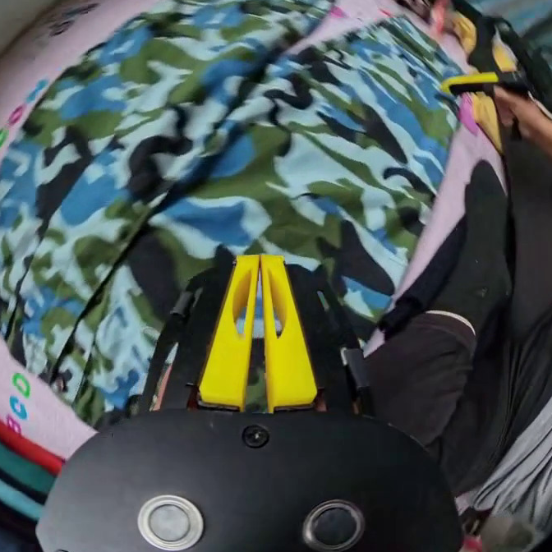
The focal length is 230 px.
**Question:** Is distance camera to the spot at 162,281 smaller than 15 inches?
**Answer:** Yes.

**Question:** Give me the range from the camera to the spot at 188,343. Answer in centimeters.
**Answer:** 7.4 centimeters.

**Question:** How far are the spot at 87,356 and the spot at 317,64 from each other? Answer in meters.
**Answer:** 0.536 meters.

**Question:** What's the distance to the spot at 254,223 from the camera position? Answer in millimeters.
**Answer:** 261 millimeters.

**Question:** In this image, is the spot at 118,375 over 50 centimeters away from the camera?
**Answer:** No.

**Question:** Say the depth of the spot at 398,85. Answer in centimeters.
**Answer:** 30.3 centimeters.

